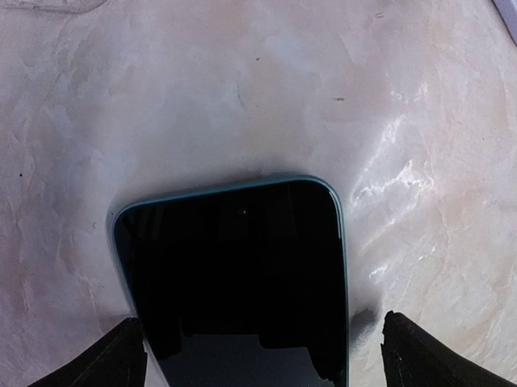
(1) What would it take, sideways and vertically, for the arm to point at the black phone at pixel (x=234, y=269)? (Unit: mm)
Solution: left: 9, then up: 24
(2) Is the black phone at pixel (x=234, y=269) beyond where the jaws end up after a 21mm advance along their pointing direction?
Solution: no
